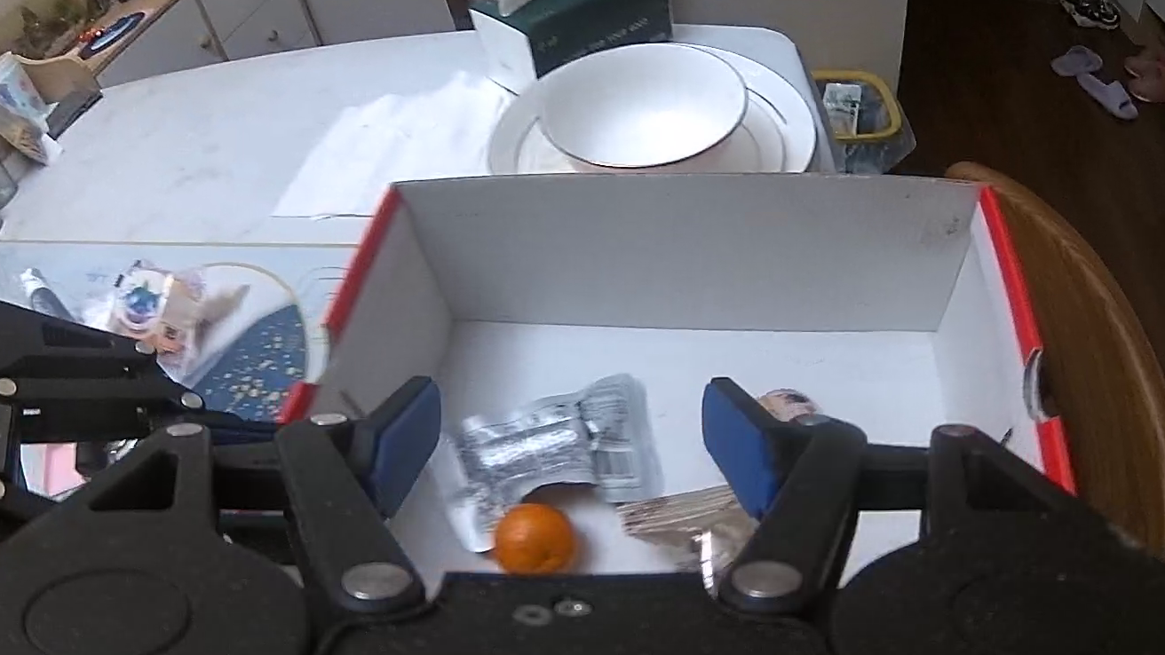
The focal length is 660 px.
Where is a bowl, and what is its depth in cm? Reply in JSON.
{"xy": [645, 104], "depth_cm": 38.6}
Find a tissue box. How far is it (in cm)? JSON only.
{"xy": [615, 4], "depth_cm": 50.6}
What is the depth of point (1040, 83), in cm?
159.6
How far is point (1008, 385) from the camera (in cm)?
20.5
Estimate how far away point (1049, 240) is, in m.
0.309
